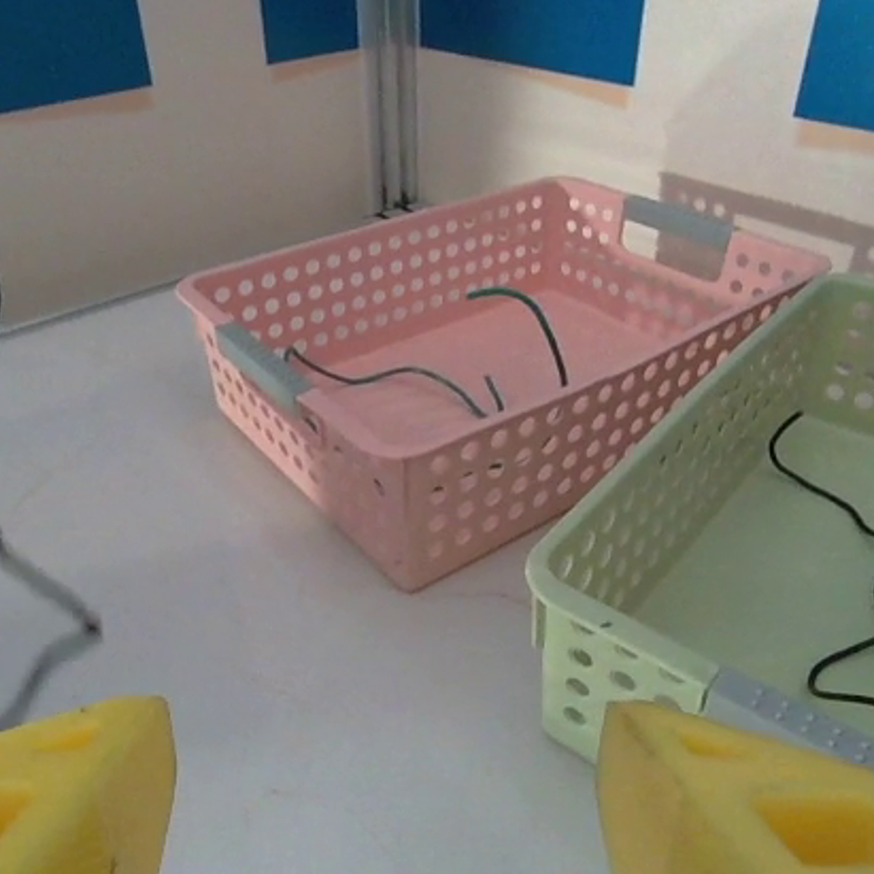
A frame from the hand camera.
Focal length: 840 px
How much reach is still needed along the approach axis to get level with the pink basket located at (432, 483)? Report lengths in cm.
around 21.7 cm

Which way, and how far, should the hand shift sideways to be centered on the pink basket? Report lengths in cm.
right 1.9 cm

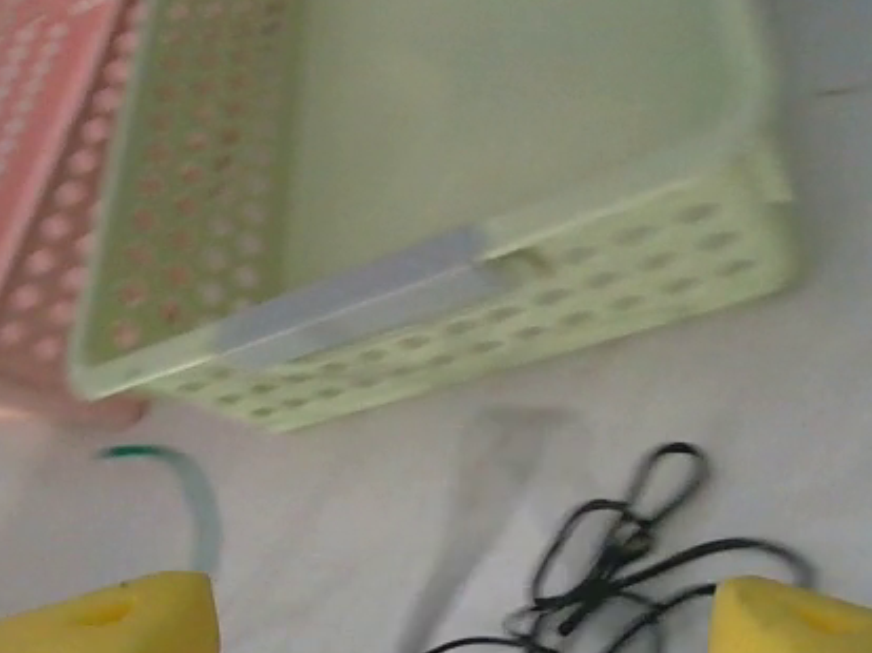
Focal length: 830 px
How much reach is still needed along the approach axis to get level with the green basket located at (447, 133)? Report lengths in cm.
around 24.5 cm

Which way, and how far, should the hand shift sideways to be centered on the green basket? Report lengths in cm.
left 0.5 cm

